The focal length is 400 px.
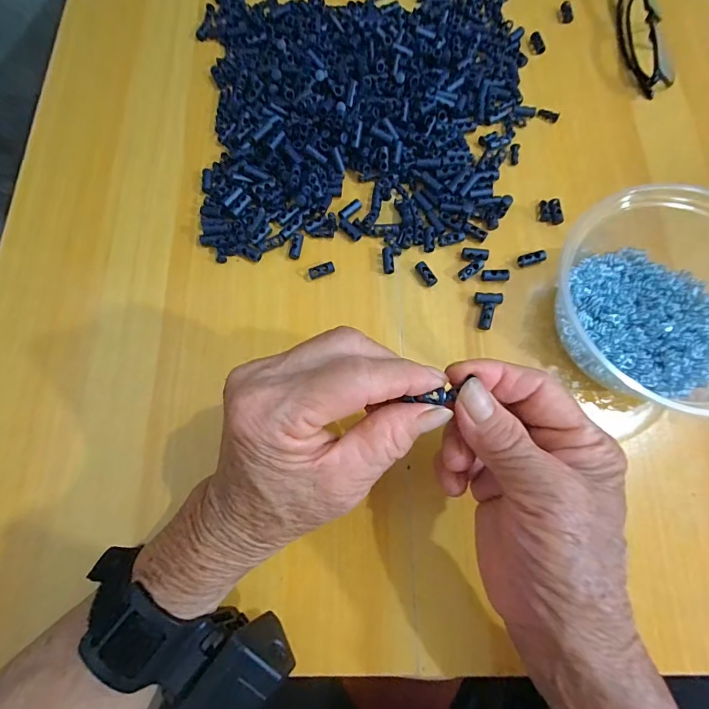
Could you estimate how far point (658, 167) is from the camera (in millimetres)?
314

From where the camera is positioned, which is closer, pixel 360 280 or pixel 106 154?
pixel 360 280

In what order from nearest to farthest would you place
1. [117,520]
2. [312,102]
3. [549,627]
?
[549,627] < [117,520] < [312,102]

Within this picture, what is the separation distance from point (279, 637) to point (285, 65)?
393 millimetres

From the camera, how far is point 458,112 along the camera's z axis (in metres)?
0.322

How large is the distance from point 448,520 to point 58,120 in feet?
1.423

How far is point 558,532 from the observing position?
0.155m

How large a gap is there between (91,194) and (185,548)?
11.05 inches

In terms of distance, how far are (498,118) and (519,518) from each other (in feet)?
1.005

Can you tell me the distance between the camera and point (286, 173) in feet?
0.986

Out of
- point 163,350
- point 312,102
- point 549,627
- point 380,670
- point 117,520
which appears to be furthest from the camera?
point 312,102

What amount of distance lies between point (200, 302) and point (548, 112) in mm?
312

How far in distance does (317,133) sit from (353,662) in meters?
0.351

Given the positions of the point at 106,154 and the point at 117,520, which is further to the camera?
the point at 106,154

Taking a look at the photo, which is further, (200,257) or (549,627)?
(200,257)

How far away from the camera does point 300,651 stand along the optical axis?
0.226 m

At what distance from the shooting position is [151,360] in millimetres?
278

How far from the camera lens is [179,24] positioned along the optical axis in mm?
366

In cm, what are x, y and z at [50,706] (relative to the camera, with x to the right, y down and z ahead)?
(-13.5, 15.6, 17.9)

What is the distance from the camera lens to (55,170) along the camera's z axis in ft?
1.048

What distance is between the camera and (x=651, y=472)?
251mm

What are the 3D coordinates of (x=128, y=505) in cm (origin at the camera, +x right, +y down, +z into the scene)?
(-14.0, 9.4, 25.0)

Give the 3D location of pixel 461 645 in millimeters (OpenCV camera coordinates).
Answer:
(60, 161, 224)
